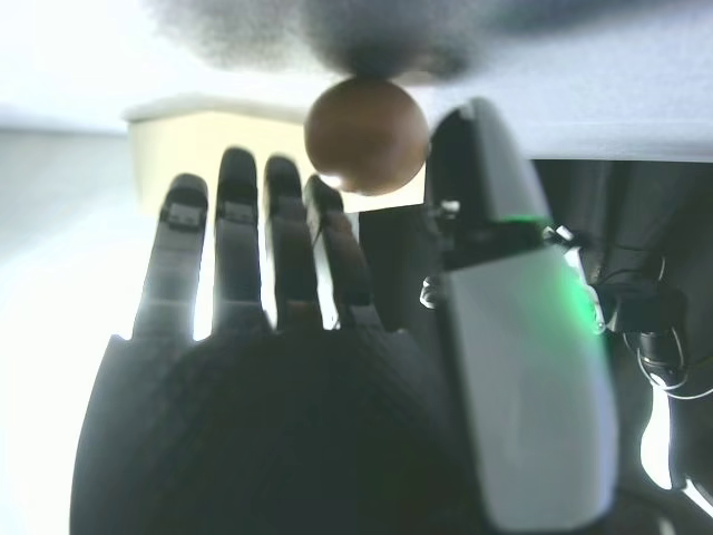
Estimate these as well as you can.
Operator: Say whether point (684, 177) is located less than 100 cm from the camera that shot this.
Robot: Yes
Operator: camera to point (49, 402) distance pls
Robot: 42.0 cm
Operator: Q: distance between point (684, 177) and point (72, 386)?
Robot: 93.4 cm
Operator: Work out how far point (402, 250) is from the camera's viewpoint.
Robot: 78.5 cm
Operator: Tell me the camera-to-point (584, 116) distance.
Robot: 21.6 cm
